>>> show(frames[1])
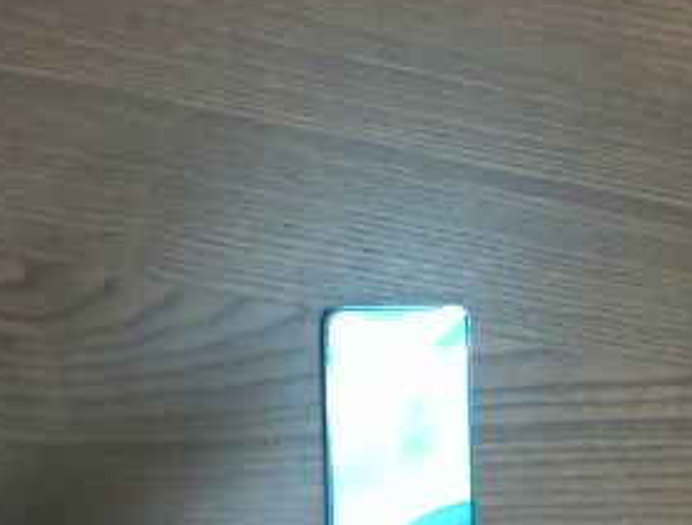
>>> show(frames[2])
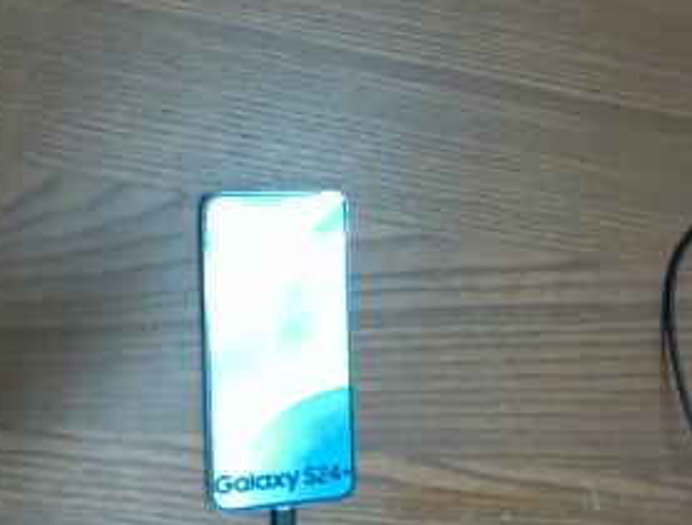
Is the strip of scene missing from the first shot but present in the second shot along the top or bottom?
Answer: bottom
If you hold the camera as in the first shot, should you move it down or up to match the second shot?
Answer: down
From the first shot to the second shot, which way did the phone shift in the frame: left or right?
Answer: left
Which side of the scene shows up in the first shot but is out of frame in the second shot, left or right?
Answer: left
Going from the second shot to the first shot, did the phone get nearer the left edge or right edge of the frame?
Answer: right edge
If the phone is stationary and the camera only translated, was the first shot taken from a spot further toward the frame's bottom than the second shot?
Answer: no
